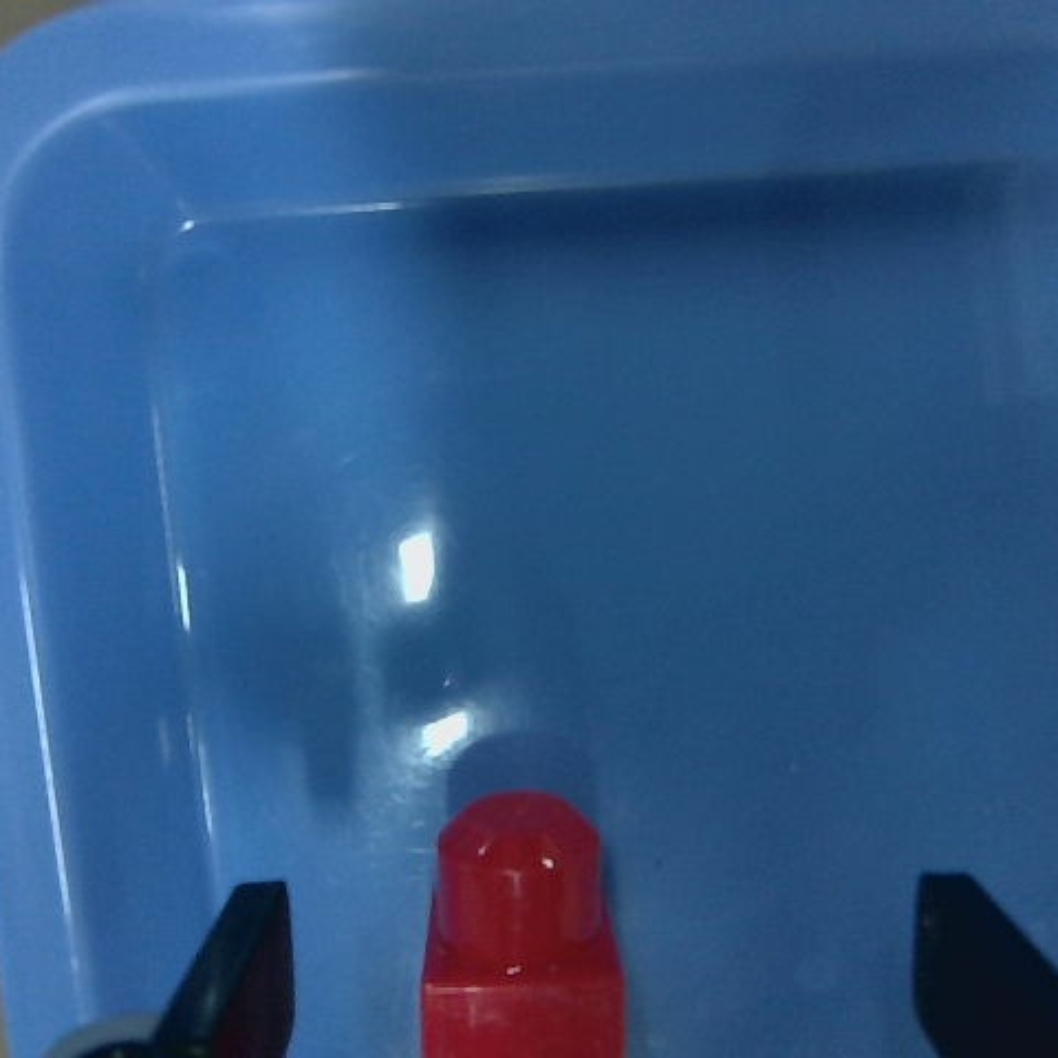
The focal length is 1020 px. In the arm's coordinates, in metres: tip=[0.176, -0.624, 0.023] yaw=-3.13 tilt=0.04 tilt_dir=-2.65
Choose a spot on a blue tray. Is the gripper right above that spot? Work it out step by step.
Blue tray: at (671, 417)
Going straight down, the gripper lands at: (596, 899)
Offset right in the image ≈ 0.017 m
Offset up in the image ≈ 0.076 m
Image right, in the arm's axes = (cos(yaw), sin(yaw)) = (cos(-3.13), sin(-3.13)) = (-1.000, -0.012)
Image up, in the arm's axes = (-sin(yaw), cos(yaw)) = (0.012, -1.000)
Move = offset right × image right + offset up × image up = 0.017 × (-1.000, -0.012) + 0.076 × (0.012, -1.000) = (-0.016, -0.076) m
New position = tip + move = (0.176, -0.624) + (-0.016, -0.076) = (0.160, -0.700) m
Length of the move = √((-0.016)² + (-0.076)²) = 0.078 m
Lined up (within 0.02 m)? 0.078 ≥ 0.02, so no
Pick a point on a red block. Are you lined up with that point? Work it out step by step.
Red block: at (523, 979)
Going straight down, the gripper lands at: (596, 899)
Offset right in the image ≈ -0.012 m
Offset up in the image ≈ -0.009 m
Image right, in the arm's axes = (cos(yaw), sin(yaw)) = (cos(-3.13), sin(-3.13)) = (-1.000, -0.012)
Image up, in the arm's axes = (-sin(yaw), cos(yaw)) = (0.012, -1.000)
Move = offset right × image right + offset up × image up = -0.012 × (-1.000, -0.012) + (-0.009) × (0.012, -1.000) = (0.012, 0.009) m
New position = tip + move = (0.176, -0.624) + (0.012, 0.009) = (0.188, -0.615) m
Length of the move = √(0.012² + 0.009²) = 0.015 m
Lined up (within 0.02 m)? 0.015 < 0.02, so yes
